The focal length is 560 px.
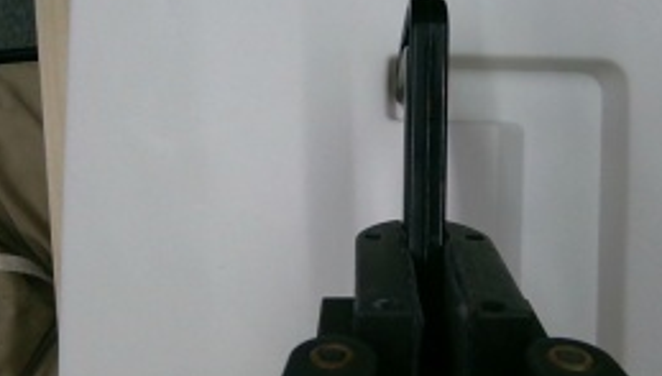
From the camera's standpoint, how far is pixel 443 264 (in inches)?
3.73

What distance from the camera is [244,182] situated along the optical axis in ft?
0.634

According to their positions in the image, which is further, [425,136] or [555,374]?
[425,136]

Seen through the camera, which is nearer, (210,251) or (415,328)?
(415,328)

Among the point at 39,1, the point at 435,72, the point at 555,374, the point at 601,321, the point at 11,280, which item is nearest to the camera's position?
the point at 555,374

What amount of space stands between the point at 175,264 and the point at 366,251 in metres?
0.115

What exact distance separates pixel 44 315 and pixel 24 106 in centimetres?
15.8

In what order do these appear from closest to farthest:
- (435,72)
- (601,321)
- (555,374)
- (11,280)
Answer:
1. (555,374)
2. (435,72)
3. (601,321)
4. (11,280)

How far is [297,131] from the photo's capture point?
7.53 inches

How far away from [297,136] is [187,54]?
0.047m

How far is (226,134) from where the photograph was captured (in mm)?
194

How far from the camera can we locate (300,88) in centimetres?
19.1

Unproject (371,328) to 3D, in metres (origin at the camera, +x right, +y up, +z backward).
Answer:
(0.006, -0.020, -0.078)

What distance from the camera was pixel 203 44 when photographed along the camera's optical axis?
19.5cm

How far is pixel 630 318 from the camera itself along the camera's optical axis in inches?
7.03

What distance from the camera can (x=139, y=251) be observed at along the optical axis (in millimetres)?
197

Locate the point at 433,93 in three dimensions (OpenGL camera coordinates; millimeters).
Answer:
(17, 16, -95)

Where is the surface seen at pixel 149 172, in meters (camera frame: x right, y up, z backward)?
(-0.062, 0.005, -0.197)

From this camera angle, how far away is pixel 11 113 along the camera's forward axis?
42.8 centimetres

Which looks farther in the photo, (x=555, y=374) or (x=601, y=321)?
(x=601, y=321)

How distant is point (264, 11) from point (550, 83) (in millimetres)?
99

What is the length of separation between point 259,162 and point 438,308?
0.112 m
